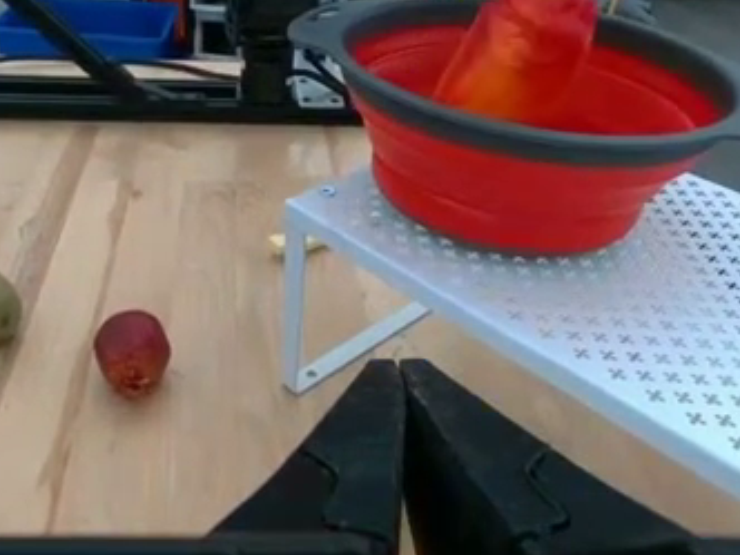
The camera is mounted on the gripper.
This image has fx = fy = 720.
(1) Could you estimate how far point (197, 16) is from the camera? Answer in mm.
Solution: 2238 mm
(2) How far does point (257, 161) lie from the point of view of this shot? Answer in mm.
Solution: 696 mm
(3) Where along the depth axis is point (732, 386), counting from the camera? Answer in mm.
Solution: 296 mm
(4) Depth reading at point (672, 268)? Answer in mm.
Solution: 363 mm
